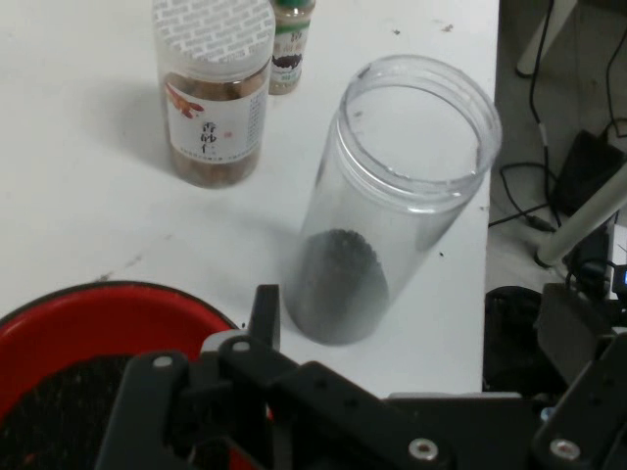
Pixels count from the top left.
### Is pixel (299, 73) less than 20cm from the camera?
Nope.

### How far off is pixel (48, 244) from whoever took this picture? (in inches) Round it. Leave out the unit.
14

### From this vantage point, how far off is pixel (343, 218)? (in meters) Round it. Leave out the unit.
0.25

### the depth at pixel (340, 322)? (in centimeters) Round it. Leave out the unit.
33

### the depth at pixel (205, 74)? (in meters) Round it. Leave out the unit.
0.30

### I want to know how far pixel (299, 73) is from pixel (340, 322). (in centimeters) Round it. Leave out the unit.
21

